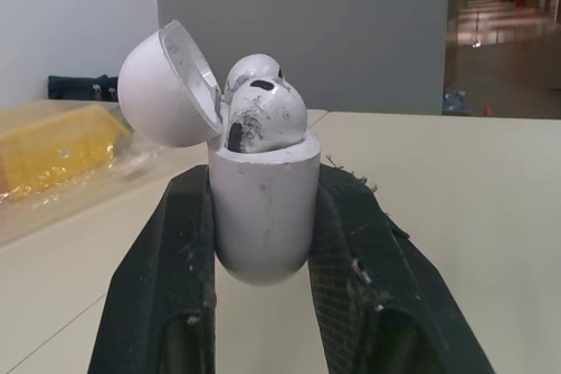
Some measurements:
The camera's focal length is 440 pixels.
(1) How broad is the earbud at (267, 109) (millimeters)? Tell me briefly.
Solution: That'd be about 14 mm.
